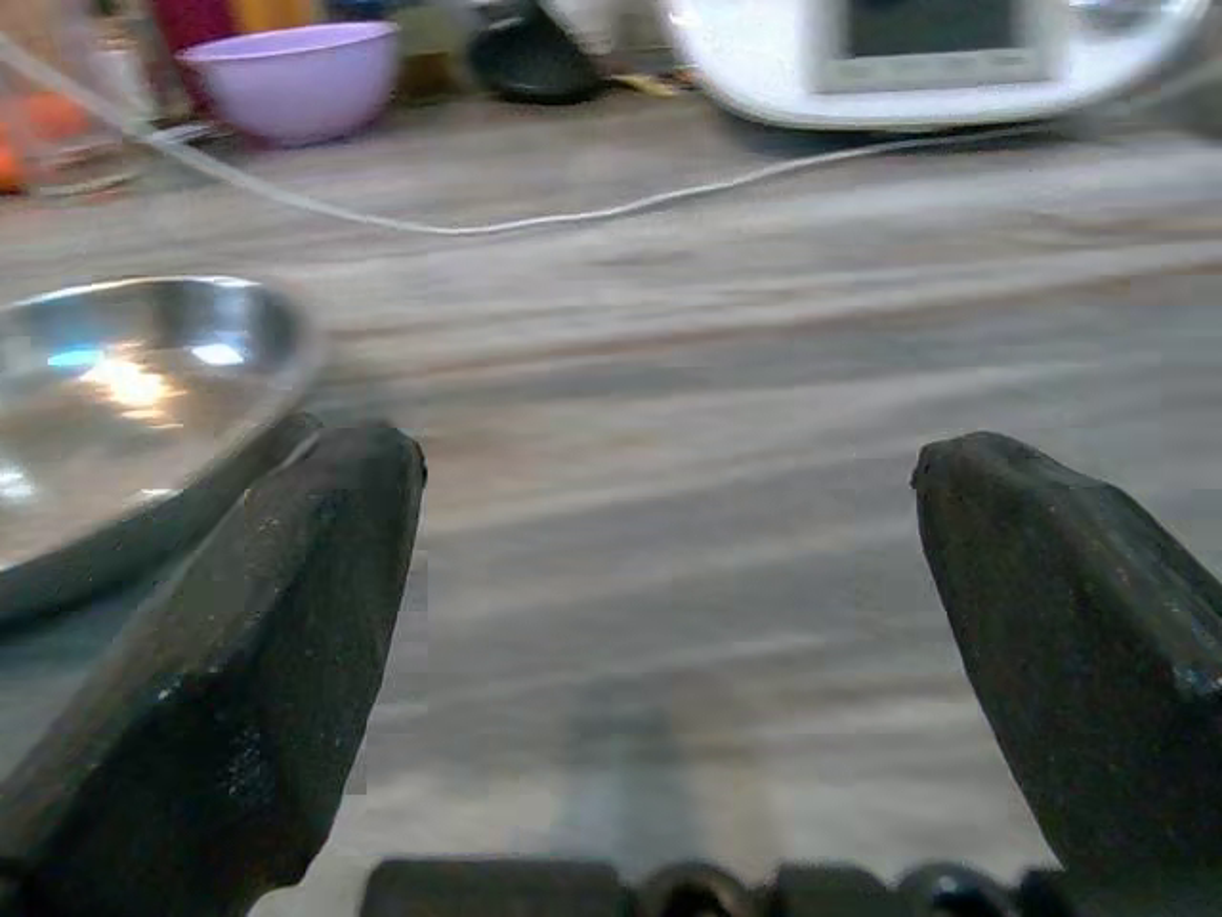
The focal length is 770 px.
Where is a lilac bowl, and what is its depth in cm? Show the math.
Location: (264, 75)
Edges: (211, 98), (396, 73)
Apparent size = sqrt((396 - 211)**2 + (98 - 73)**2) = 187 px
Real size ~ 12.7 cm
Depth = focal length * real size / apparent size = 770 * 12.7 / 187 = 52.3 cm
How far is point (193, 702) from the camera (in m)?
0.055
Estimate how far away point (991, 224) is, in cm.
29.6
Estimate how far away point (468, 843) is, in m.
0.115
